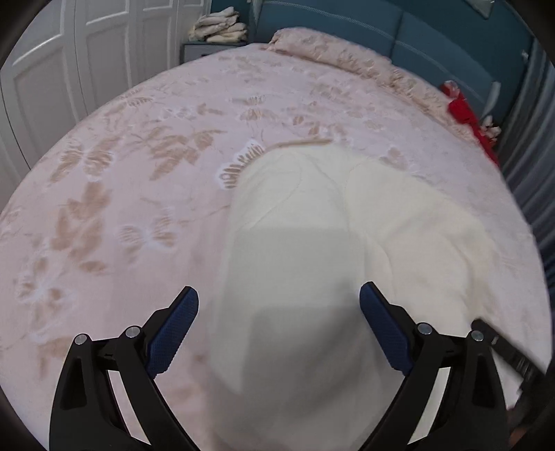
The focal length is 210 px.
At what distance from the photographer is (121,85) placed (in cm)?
73.9

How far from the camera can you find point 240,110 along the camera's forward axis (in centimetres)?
34.1

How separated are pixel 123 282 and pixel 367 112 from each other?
2.032ft

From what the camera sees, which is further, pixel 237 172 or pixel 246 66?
pixel 246 66

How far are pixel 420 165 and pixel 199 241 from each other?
0.450 m

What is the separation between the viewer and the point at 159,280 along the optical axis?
15.7 centimetres

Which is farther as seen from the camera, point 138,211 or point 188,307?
point 138,211

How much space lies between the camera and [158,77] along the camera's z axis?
16.45 inches

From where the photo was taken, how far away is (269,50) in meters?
0.807

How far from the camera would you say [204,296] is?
16.0 centimetres

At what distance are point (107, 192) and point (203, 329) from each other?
0.189 m

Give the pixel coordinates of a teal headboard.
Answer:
(398,31)

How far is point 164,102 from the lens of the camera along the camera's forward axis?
323 mm

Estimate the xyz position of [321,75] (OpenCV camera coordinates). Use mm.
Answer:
(167, -565, 648)

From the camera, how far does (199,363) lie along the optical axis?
0.420 feet

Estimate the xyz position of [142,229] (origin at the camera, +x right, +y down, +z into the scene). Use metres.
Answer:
(-0.130, 0.004, 0.178)

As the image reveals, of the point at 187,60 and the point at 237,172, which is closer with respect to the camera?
the point at 237,172

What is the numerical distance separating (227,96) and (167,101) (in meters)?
0.125
